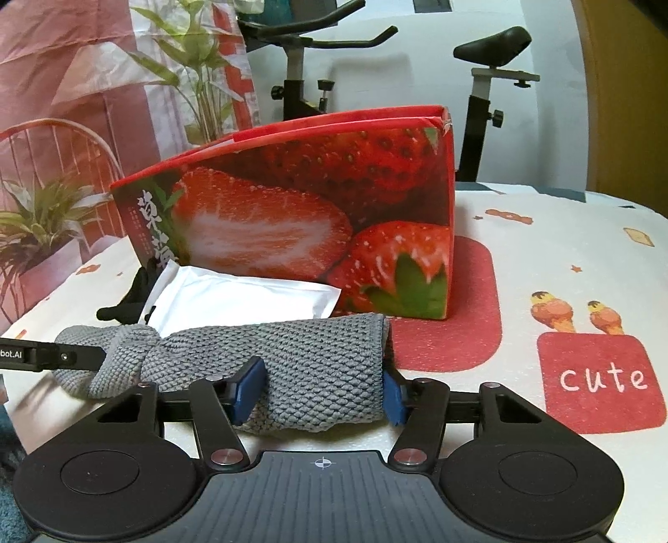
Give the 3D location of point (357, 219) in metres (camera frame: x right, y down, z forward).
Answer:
(0.022, -0.042, 0.175)

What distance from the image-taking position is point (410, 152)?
0.462 ft

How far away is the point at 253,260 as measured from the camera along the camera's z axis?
226mm

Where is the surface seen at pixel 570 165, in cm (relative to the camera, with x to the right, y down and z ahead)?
(65.1, -32.6, 55.7)

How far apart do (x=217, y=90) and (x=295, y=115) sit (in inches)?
11.98

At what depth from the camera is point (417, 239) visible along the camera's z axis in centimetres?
16.9

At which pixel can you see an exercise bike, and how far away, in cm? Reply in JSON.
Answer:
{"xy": [489, 75], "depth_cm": 59.7}

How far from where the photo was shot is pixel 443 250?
0.545 feet

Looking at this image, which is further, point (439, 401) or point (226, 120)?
point (226, 120)

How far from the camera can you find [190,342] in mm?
155

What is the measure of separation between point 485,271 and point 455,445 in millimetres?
162

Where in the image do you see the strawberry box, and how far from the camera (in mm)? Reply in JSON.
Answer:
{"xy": [317, 222], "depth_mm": 187}

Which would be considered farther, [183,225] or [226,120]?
[226,120]

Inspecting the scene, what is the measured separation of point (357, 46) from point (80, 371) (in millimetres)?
1211

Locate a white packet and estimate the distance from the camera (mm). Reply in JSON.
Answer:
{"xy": [246, 297], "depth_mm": 213}

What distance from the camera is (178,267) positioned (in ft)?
0.800

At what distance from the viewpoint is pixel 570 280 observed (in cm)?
19.5

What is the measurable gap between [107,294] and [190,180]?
0.239m

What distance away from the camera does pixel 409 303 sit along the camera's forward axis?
0.197 meters

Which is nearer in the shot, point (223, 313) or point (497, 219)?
point (223, 313)
